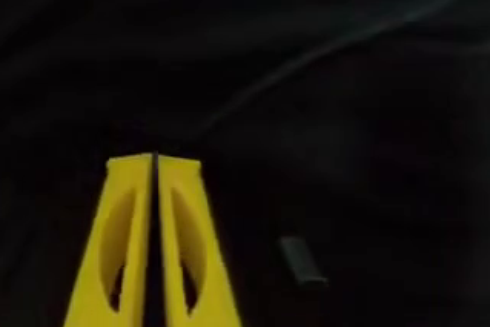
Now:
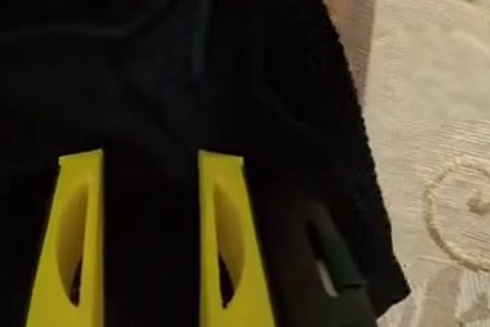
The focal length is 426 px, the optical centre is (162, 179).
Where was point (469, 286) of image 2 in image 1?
out of view
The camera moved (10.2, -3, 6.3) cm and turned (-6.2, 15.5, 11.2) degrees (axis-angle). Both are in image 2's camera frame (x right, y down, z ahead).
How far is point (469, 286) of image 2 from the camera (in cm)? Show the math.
Same point in image 1: out of view, so can't triangulate
Estimated depth ≈ 21.1 cm
